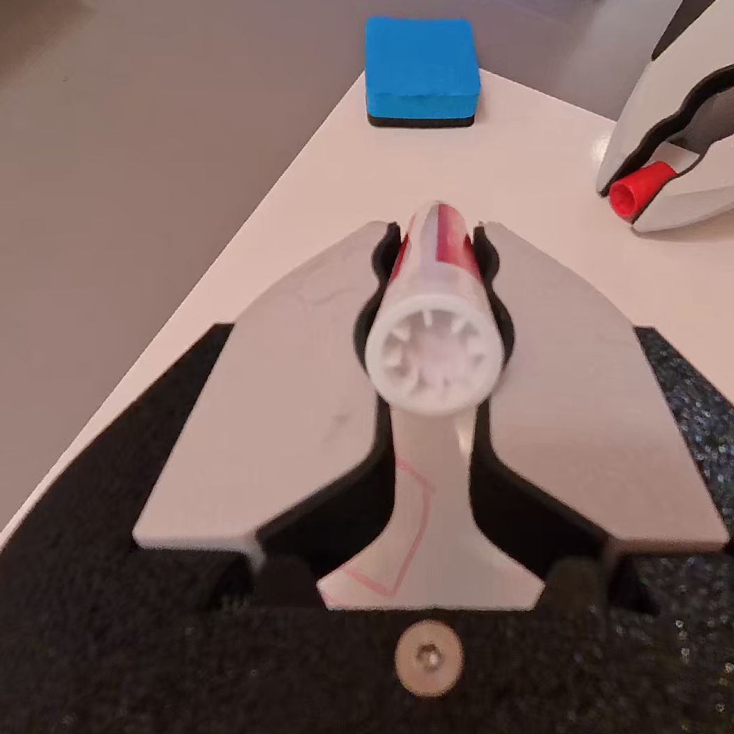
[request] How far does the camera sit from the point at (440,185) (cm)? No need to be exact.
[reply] The point at (440,185) sits about 23 cm away.
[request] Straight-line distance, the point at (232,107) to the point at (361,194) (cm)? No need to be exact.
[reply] roughly 8 cm
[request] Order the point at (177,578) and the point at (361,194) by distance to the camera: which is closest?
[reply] That would be the point at (177,578).
